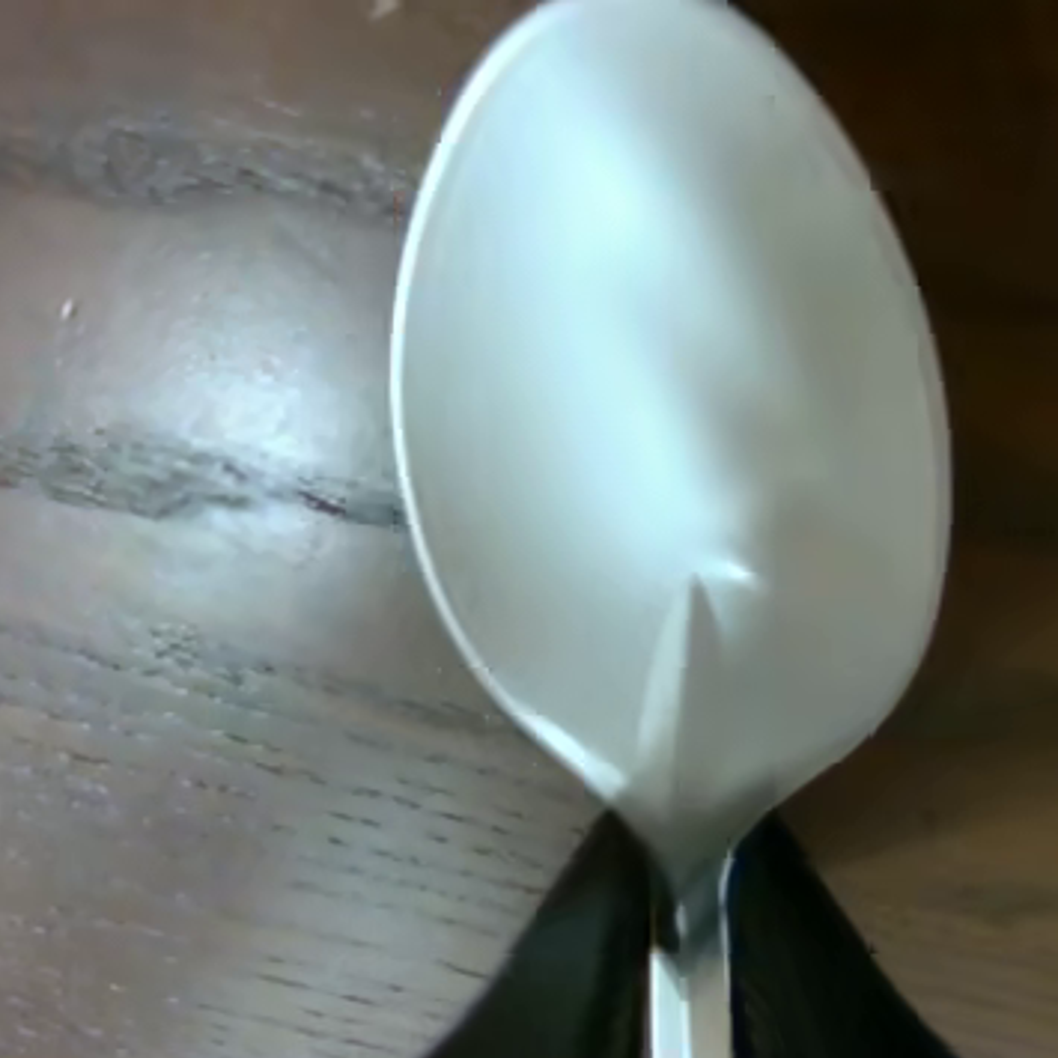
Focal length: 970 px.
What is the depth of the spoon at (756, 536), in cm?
7.6
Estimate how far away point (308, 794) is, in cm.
9.7
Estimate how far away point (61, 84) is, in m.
0.066
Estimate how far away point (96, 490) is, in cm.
8.2
